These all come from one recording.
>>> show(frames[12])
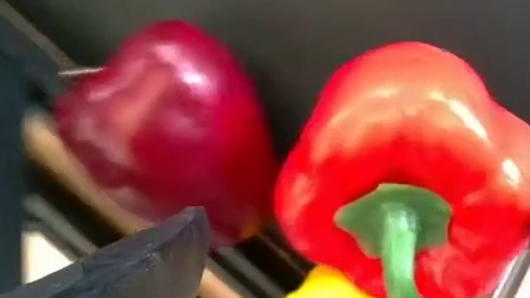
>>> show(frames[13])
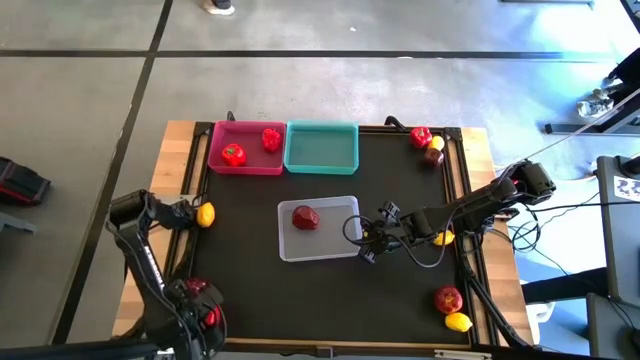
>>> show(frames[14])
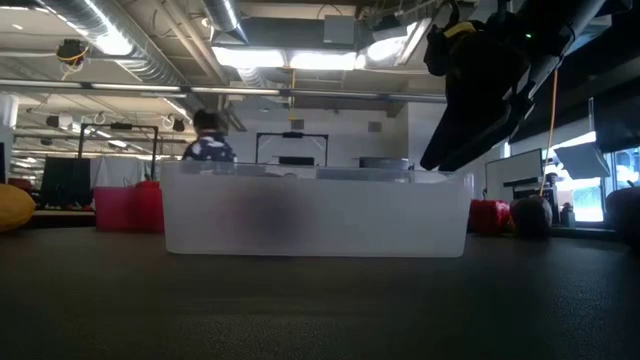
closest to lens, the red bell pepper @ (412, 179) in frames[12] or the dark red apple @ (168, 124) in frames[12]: the red bell pepper
